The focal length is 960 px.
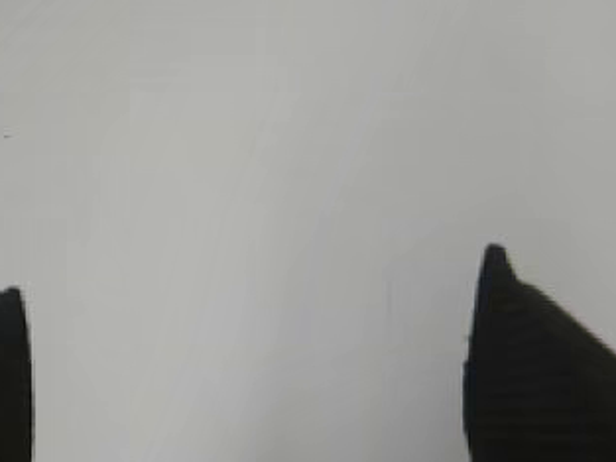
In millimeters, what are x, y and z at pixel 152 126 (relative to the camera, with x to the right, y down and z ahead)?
(-68, -46, 418)

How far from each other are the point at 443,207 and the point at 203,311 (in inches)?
4.20

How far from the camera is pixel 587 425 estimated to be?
9.0cm

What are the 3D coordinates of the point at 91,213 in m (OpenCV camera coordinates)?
(-0.090, -0.007, 0.396)

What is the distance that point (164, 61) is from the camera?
1.435 feet

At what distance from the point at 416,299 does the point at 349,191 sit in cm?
5.5

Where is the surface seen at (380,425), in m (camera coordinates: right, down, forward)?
(0.026, 0.069, 0.353)

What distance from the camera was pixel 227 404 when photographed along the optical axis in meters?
0.357

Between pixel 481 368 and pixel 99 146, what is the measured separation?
31.9 centimetres

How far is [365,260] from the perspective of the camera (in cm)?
38.6

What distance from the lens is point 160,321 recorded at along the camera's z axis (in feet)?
1.221

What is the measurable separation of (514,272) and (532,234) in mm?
19

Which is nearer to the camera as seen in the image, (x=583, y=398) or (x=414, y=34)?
(x=583, y=398)

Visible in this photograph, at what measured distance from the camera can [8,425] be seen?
0.109 metres

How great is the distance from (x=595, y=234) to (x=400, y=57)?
11.7cm

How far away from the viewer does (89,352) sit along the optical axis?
36.6cm

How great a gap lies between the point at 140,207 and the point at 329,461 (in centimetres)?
12.8

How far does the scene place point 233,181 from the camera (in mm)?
404

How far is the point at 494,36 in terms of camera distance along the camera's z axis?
445 mm

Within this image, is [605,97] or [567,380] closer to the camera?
[567,380]
